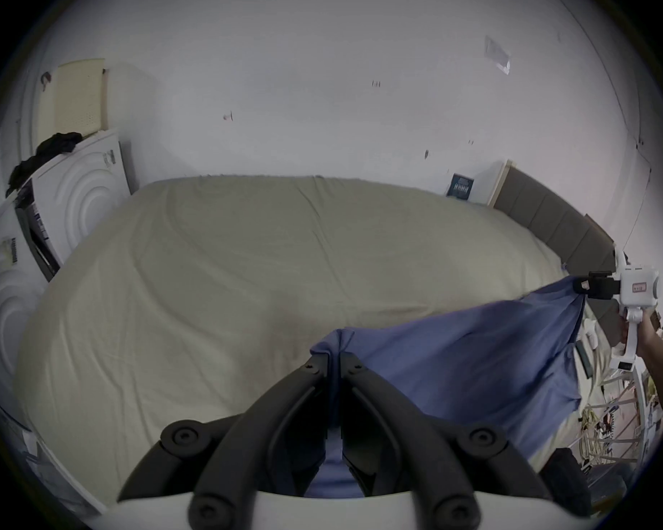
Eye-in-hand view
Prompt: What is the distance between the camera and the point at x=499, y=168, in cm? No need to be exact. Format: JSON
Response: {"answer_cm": 93}

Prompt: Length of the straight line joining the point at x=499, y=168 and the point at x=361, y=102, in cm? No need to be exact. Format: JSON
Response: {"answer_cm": 98}

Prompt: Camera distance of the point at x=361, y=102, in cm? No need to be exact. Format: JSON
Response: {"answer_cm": 72}

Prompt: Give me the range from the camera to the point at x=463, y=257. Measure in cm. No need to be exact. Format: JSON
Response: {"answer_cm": 50}

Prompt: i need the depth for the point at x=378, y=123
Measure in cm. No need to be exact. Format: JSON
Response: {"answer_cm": 79}

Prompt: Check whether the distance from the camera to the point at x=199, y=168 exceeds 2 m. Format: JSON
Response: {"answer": false}

